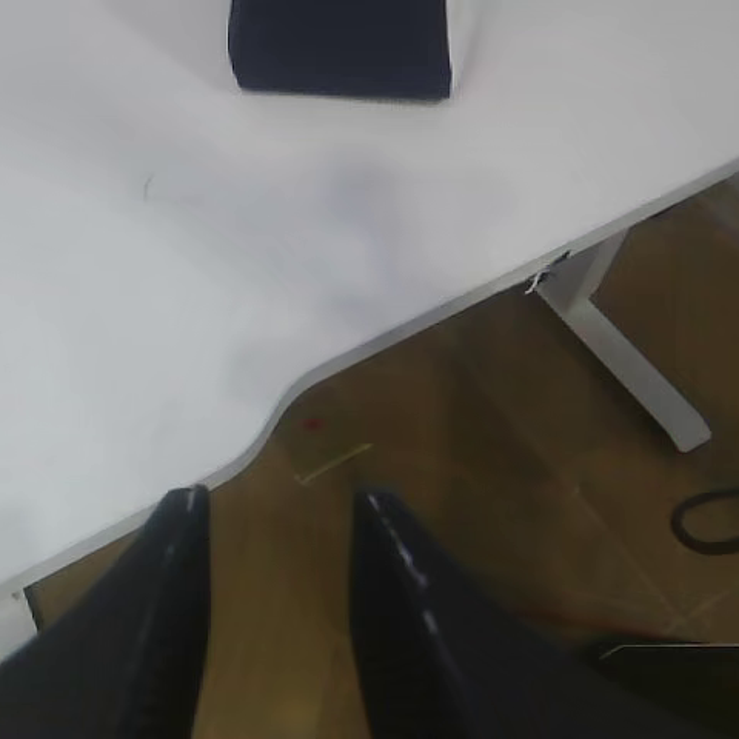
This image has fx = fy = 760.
Q: Tell me whether the jaws would still fall short of the navy fabric @ (381, 50) once pushed 1 m along their axis. (yes/no)
A: No.
Q: Need the left-right offset of the navy fabric @ (381, 50) wrt the fingertips.
A: 0.065 m to the right.
Q: How far should the fingers shift up or down, in the wrist frame, to be in line with the navy fabric @ (381, 50)?
A: 0.074 m up.
